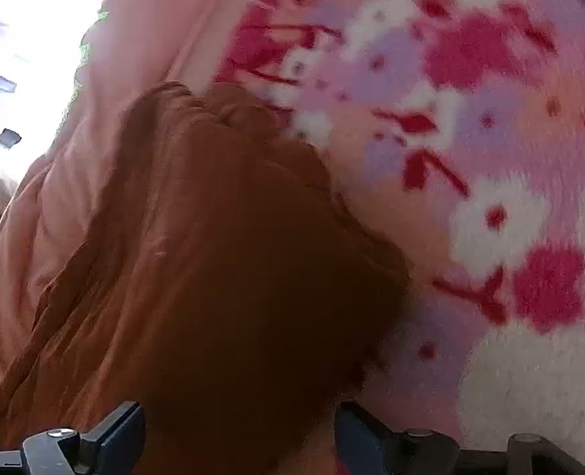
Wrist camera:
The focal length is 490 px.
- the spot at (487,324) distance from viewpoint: 13.1 cm.
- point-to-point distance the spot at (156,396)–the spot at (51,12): 306.9 cm.
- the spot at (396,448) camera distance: 8.9 cm.
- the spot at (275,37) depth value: 32.3 cm.
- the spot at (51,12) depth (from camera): 248.2 cm.
